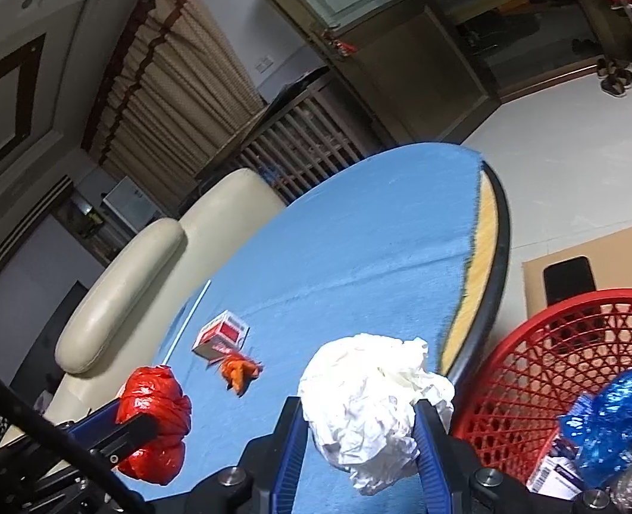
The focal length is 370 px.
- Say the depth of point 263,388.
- About 0.40 meters
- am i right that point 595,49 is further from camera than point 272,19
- No
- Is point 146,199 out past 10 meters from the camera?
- No
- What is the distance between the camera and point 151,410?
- About 0.19 meters
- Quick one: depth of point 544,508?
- About 0.06 meters
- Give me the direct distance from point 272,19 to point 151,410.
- About 2.98 meters
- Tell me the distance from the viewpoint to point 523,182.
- About 1.40 meters
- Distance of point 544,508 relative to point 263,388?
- About 0.38 meters
